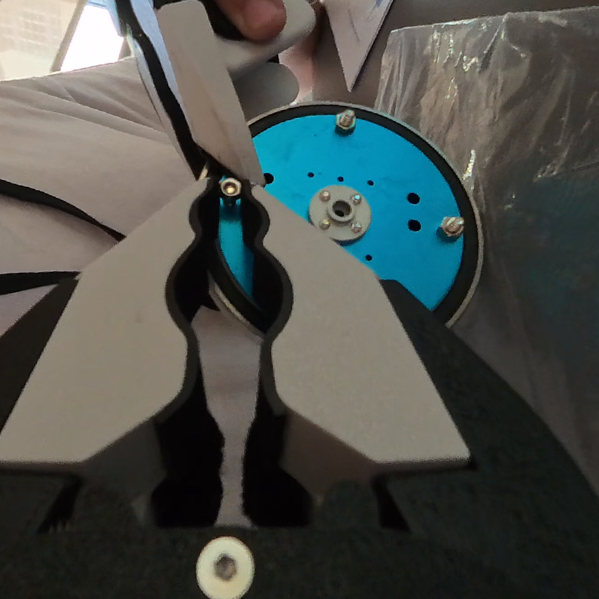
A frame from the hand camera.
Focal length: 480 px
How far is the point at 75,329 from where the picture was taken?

about 81 mm

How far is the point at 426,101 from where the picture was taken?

about 210 mm

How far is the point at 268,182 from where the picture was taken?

about 160 mm

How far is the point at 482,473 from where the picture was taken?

about 70 mm

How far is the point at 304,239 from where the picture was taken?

about 108 mm

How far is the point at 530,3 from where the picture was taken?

about 156 mm

